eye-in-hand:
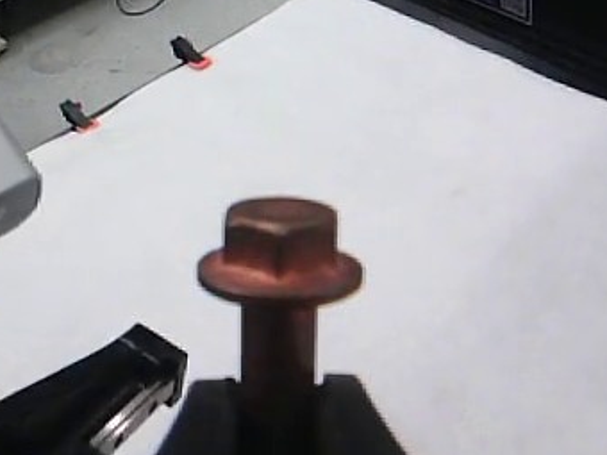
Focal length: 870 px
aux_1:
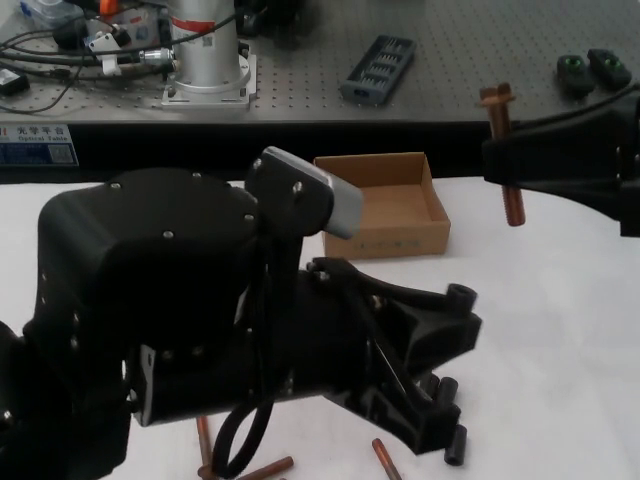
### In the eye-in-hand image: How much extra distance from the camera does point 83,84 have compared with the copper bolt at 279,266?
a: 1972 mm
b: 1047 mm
a: 1972 mm

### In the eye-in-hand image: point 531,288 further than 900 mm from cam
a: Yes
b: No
b: No

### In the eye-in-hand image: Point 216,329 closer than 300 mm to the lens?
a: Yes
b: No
b: No

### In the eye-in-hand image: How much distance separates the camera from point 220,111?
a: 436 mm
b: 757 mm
b: 757 mm

